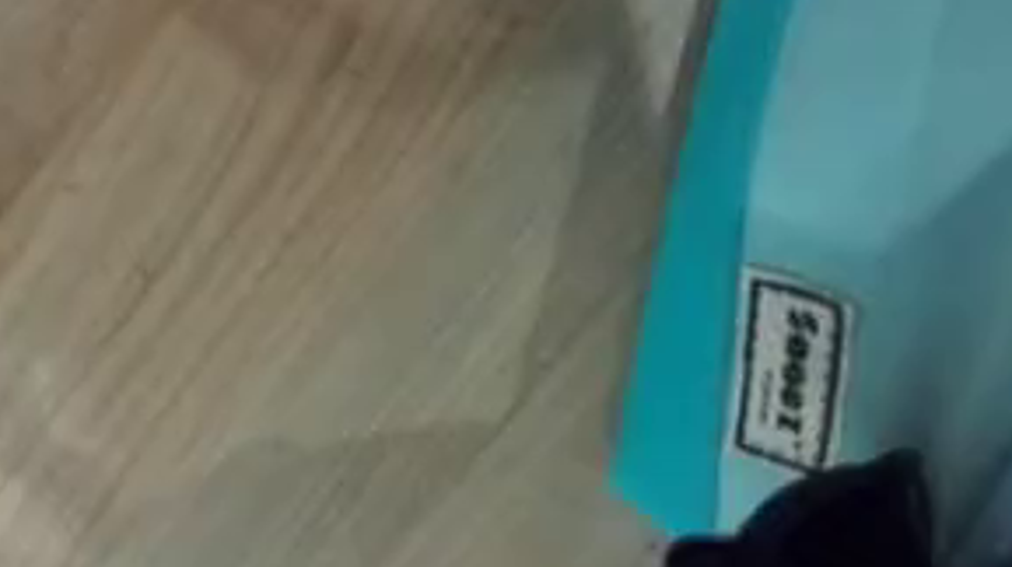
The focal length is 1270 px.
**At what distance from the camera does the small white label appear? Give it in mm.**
~209 millimeters.

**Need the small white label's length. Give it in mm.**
~29 millimeters.

